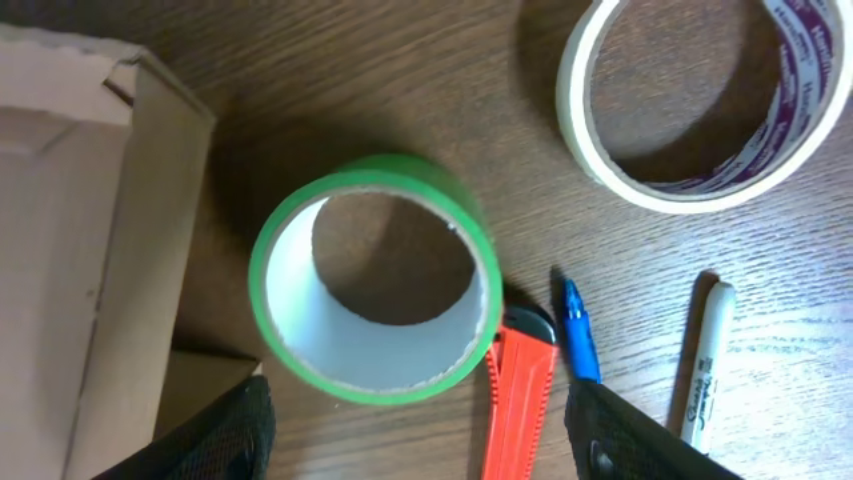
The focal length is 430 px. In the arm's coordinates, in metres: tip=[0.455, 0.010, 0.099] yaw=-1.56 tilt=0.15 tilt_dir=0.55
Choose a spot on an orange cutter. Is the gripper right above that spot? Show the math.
Orange cutter: pixel (523, 351)
Where the gripper would land: (442, 246)
Error right in the picture ~ 0.038 m
Error up in the picture ~ -0.043 m
Picture right, in the arm's axes = (cos(yaw), sin(yaw)) = (cos(-1.56), sin(-1.56)) = (0.011, -1.000)
Picture up, in the arm's axes = (-sin(yaw), cos(yaw)) = (1.000, 0.011)
Move = error right * picture right + error up * picture up = 0.038 * (0.011, -1.000) + (-0.043) * (1.000, 0.011) = (-0.043, -0.038) m
Target = tip + move = (0.455, 0.010) + (-0.043, -0.038) = (0.412, -0.028) m
Length of the move = sqrt((-0.043)**2 + (-0.038)**2) = 0.057 m
Lined up (within 0.02 m)? 0.057 >= 0.02, so no
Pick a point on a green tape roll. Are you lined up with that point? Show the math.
Green tape roll: pixel (377, 364)
Where the gripper would land: (442, 246)
Error right in the picture ~ -0.024 m
Error up in the picture ~ -0.041 m
Picture right, in the arm's axes = (cos(yaw), sin(yaw)) = (cos(-1.56), sin(-1.56)) = (0.011, -1.000)
Picture up, in the arm's axes = (-sin(yaw), cos(yaw)) = (1.000, 0.011)
Move = error right * picture right + error up * picture up = -0.024 * (0.011, -1.000) + (-0.041) * (1.000, 0.011) = (-0.041, 0.024) m
Target = tip + move = (0.455, 0.010) + (-0.041, 0.024) = (0.414, 0.034) m
Length of the move = sqrt((-0.041)**2 + 0.024**2) = 0.048 m
Lined up (within 0.02 m)? 0.048 >= 0.02, so no
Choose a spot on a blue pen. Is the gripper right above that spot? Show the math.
Blue pen: pixel (576, 318)
Where the gripper would land: (442, 246)
Error right in the picture ~ 0.061 m
Error up in the picture ~ -0.029 m
Picture right, in the arm's axes = (cos(yaw), sin(yaw)) = (cos(-1.56), sin(-1.56)) = (0.011, -1.000)
Picture up, in the arm's axes = (-sin(yaw), cos(yaw)) = (1.000, 0.011)
Move = error right * picture right + error up * picture up = 0.061 * (0.011, -1.000) + (-0.029) * (1.000, 0.011) = (-0.028, -0.061) m
Target = tip + move = (0.455, 0.010) + (-0.028, -0.061) = (0.427, -0.051) m
Length of the move = sqrt((-0.028)**2 + (-0.061)**2) = 0.067 m
Lined up (within 0.02 m)? 0.067 >= 0.02, so no
